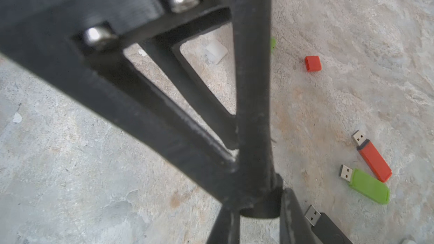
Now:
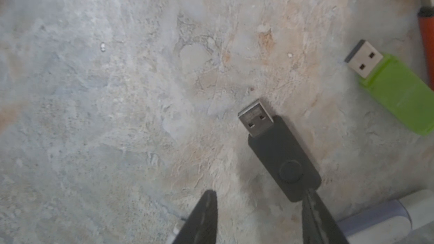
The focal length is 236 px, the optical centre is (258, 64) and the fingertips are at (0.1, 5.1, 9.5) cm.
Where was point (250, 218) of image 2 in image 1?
out of view
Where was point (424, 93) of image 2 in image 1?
[376, 182]
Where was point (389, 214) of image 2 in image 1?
out of view
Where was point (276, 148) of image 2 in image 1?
[325, 231]
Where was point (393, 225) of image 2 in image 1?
out of view
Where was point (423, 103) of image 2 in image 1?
[378, 187]
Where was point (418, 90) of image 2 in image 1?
[373, 181]
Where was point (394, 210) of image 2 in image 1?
out of view
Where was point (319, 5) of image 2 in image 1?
[320, 155]
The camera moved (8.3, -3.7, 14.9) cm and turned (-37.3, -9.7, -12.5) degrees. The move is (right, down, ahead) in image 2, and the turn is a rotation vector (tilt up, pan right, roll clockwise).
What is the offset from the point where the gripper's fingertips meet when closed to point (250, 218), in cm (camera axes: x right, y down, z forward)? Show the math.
In image 1: out of view, so can't triangulate
Estimated depth ~ 12.8 cm
Right of the camera ~ -0.5 cm
Down from the camera ~ 7.7 cm
From the fingertips = (right, down, depth) - fingertips = (-0.5, 7.7, 12.8) - (0.1, 5.1, 9.5) = (-0.6, 2.6, 3.3) cm
If I closed now, would that point be between the fingertips? no
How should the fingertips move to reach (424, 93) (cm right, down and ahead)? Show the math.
In image 1: (376, 182)
Lens distortion: small, but non-square pixels can throw off triangulation
Estimated depth ~ 10.9 cm
Right of the camera = (x - centre x) * depth / focal length = (424 - 258) * 10.9 / 236 = 7.7 cm
Down from the camera = (y - centre y) * depth / focal length = (93 - 64) * 10.9 / 236 = 1.3 cm
From the fingertips = (right, down, depth) - fingertips = (7.7, 1.3, 10.9) - (0.1, 5.1, 9.5) = (7.6, -3.8, 1.4) cm
If I closed now, would that point be between the fingertips? no
